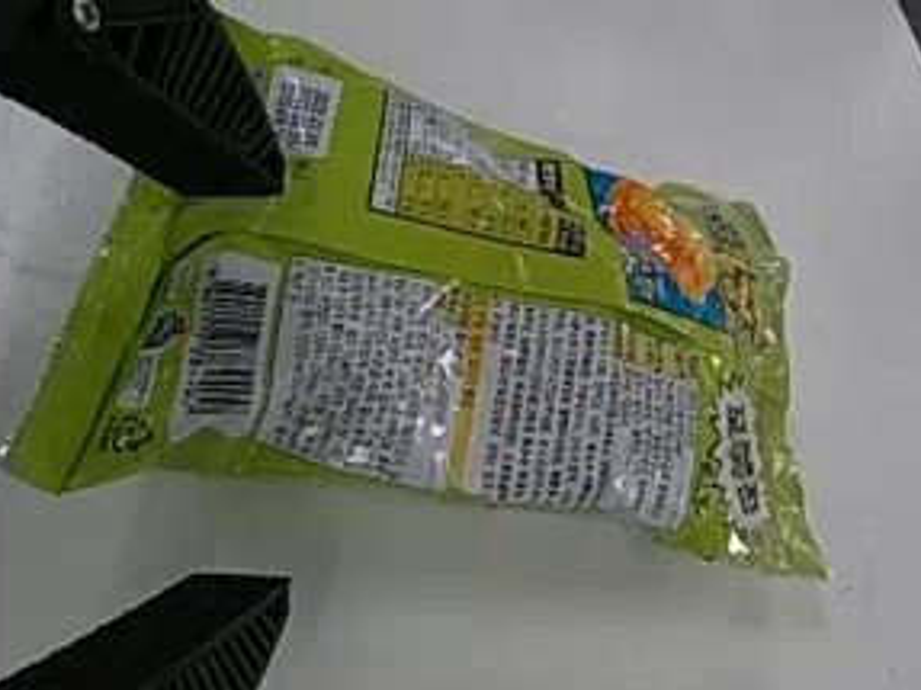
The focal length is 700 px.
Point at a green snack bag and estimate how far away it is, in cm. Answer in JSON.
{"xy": [473, 325], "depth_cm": 19.8}
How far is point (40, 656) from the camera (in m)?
0.168
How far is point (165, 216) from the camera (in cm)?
19.0
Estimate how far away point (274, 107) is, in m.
0.201
